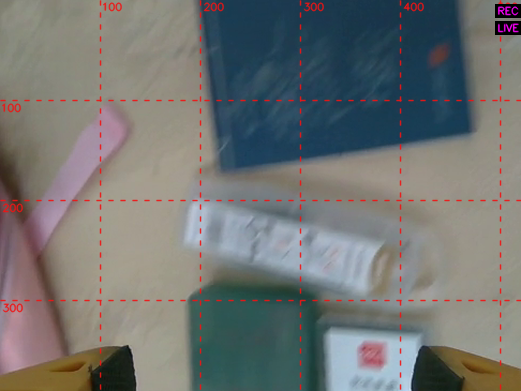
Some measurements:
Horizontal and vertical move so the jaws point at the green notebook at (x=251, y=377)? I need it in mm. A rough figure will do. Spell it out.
left by twelve millimetres; down by one hundred eight millimetres
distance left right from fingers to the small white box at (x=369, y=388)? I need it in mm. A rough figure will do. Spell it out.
right by forty-eight millimetres
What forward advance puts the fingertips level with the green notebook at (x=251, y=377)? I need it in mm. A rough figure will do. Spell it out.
ninety-four millimetres
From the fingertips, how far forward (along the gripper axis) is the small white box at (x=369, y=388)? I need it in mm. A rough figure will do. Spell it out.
eighty millimetres
